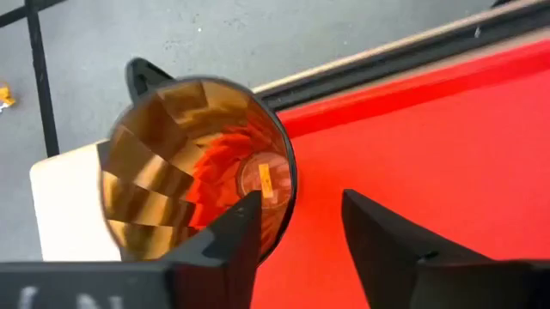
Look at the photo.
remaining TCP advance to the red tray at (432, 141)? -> 13.6 cm
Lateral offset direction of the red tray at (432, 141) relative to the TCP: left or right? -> right
